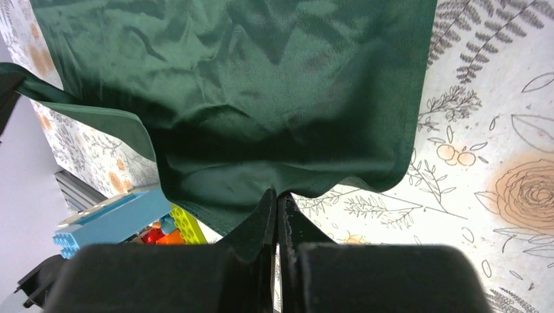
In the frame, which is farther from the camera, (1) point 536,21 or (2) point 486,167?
(2) point 486,167

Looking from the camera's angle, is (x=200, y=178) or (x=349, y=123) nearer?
(x=349, y=123)

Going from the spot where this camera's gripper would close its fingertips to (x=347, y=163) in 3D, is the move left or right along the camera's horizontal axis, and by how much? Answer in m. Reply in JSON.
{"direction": "right", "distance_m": 0.048}

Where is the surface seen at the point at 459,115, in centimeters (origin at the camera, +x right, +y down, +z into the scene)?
(9.3, -2.3, 14.5)

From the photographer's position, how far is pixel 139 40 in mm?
268

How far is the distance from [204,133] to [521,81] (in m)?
0.229

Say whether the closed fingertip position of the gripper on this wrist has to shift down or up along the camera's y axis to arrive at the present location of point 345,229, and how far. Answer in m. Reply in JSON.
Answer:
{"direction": "down", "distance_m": 0.037}

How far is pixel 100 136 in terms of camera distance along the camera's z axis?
1.350 ft

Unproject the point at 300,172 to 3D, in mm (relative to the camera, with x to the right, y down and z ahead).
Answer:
(16, 10, 218)

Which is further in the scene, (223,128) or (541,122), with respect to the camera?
(223,128)

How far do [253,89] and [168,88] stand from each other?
106 millimetres

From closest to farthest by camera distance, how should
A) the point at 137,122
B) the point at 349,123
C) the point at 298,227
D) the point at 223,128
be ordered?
the point at 298,227, the point at 349,123, the point at 223,128, the point at 137,122

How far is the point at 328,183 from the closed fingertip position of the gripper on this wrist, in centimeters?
6.4

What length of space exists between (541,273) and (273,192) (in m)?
0.155

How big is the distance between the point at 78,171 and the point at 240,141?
46.6cm

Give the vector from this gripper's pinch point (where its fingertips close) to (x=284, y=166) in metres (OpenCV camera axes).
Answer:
(0.005, -0.013, 0.078)

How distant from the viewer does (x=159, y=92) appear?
28.4 centimetres

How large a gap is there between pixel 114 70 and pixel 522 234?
1.261 ft

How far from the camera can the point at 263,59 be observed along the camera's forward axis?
0.649 feet

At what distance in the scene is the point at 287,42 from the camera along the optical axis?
18.3 centimetres

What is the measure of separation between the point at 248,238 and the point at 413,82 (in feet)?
0.409

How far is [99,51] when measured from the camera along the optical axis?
12.49 inches

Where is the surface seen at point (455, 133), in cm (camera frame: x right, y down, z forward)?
(9.4, -1.4, 15.0)

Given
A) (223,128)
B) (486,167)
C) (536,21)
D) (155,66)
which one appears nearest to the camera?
(536,21)

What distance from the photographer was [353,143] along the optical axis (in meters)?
0.187

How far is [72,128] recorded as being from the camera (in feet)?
1.533

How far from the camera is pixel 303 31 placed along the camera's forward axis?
174 millimetres
